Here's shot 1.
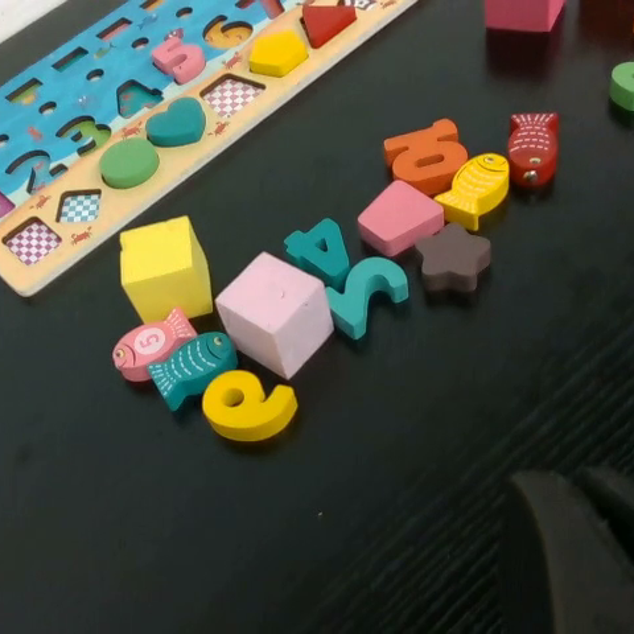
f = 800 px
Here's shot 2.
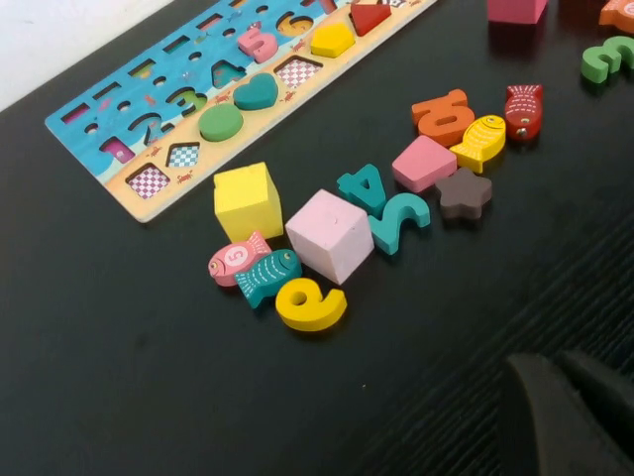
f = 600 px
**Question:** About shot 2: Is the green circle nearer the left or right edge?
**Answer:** left

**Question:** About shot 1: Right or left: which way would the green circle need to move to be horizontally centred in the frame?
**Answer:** right

